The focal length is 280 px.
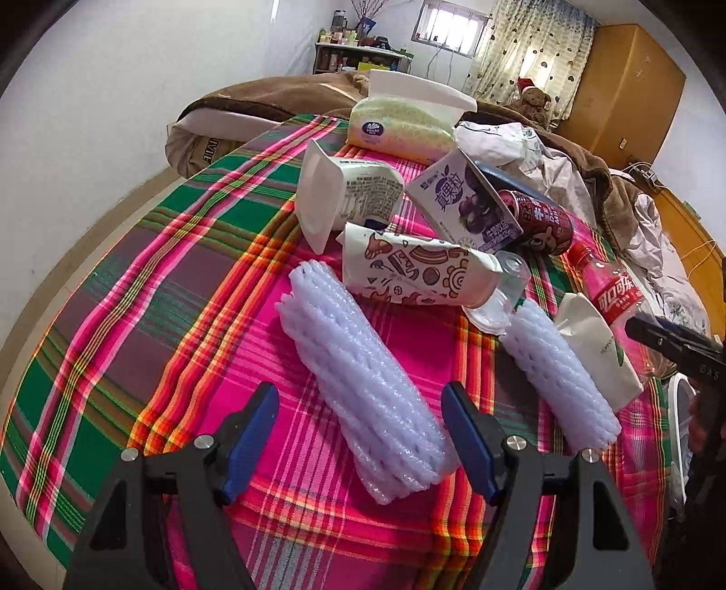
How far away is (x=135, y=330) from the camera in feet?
0.386

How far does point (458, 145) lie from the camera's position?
268 mm

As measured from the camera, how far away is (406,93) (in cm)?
25.5

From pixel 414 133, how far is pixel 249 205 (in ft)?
0.677

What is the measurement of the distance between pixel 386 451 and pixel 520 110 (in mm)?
2635

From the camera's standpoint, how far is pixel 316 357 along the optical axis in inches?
4.59

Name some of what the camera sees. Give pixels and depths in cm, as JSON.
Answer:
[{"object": "foam sleeve", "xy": [363, 386], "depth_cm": 10.4}]

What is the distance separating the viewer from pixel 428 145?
27.4 centimetres

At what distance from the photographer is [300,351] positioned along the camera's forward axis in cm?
12.3

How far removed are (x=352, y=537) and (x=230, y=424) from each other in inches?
2.66

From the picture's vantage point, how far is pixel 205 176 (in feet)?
0.692

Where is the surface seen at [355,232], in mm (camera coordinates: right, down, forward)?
(-2, -39, 128)

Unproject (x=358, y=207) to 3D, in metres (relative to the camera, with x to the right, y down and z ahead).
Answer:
(0.000, -0.068, 0.169)

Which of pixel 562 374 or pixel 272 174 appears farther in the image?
pixel 272 174

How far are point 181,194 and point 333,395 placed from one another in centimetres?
21.4

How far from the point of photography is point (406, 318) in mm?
159

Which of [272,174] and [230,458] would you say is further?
[272,174]
